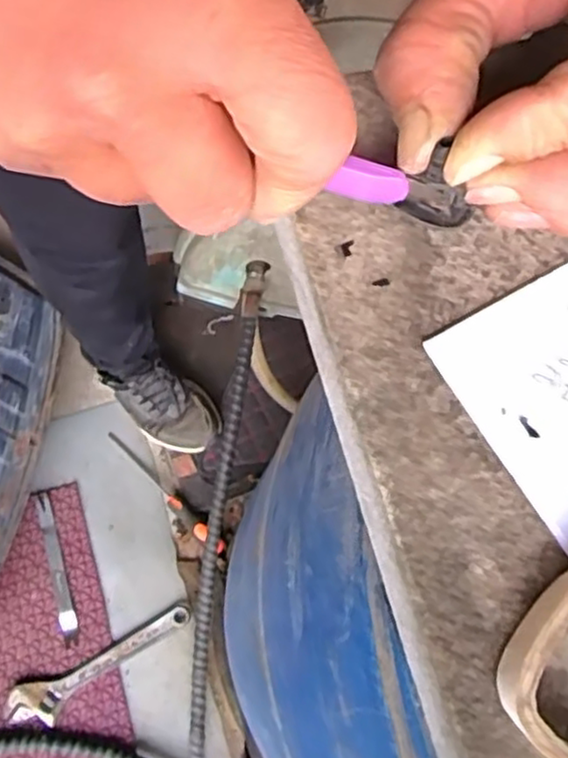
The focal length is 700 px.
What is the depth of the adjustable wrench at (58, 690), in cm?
101.1
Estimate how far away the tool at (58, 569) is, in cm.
106.8
